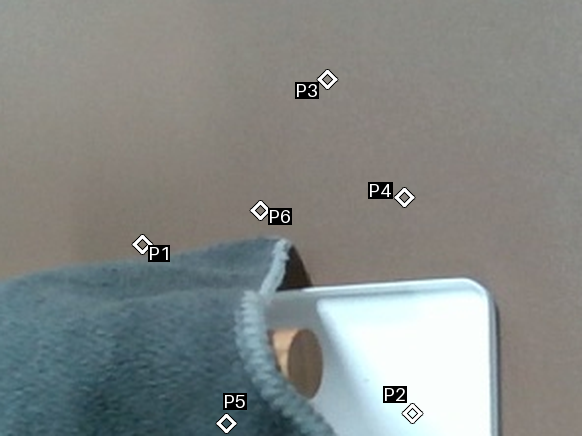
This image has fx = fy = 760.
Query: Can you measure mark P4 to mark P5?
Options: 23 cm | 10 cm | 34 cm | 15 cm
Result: 15 cm
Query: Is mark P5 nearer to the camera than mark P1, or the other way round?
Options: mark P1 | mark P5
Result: mark P5
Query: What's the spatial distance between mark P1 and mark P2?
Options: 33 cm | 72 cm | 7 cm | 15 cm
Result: 15 cm
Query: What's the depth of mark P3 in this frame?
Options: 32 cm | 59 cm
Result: 32 cm
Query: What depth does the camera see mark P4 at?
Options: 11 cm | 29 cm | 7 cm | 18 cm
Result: 29 cm
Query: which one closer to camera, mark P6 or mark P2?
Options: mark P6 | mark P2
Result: mark P2
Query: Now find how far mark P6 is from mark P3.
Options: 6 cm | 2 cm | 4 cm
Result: 6 cm
